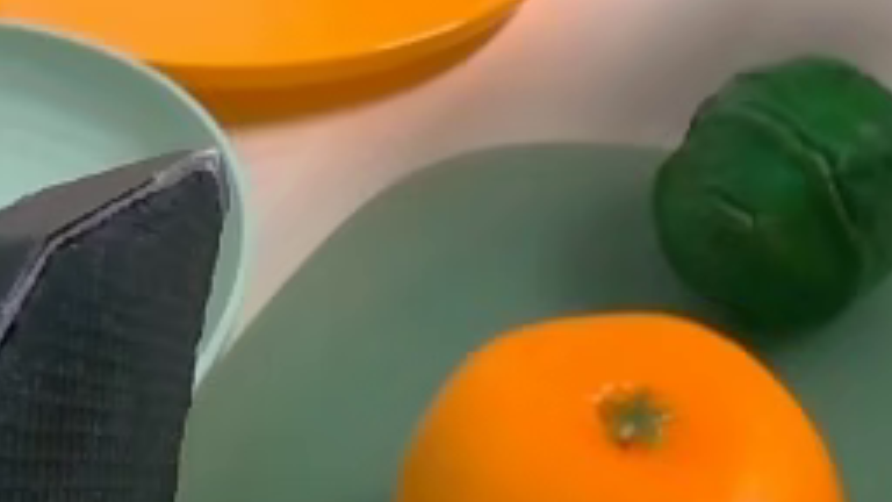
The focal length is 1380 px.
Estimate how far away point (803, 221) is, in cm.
28.2
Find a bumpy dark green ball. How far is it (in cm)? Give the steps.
Position in the image: (799, 179)
Opposite edges: (694, 290), (891, 93)
Apparent size = √((891 - 694)² + (290 - 93)²) = 279 px
Actual size ≈ 6.0 cm
Depth = focal length · actual size / apparent size = 1380 · 6.0 / 279 = 29.7 cm
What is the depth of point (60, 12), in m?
0.409
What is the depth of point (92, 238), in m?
0.079
